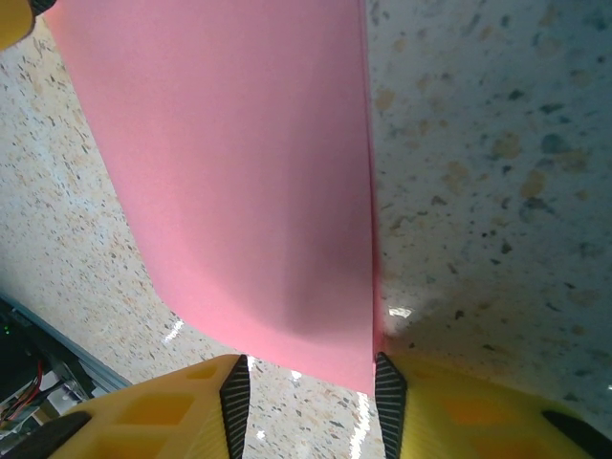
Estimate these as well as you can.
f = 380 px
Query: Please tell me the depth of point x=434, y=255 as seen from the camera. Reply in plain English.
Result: About 7 centimeters from the camera.
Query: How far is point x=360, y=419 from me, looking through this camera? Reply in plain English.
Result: Close to 12 centimeters.
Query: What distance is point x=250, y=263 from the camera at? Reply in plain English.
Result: Looks like 11 centimeters.
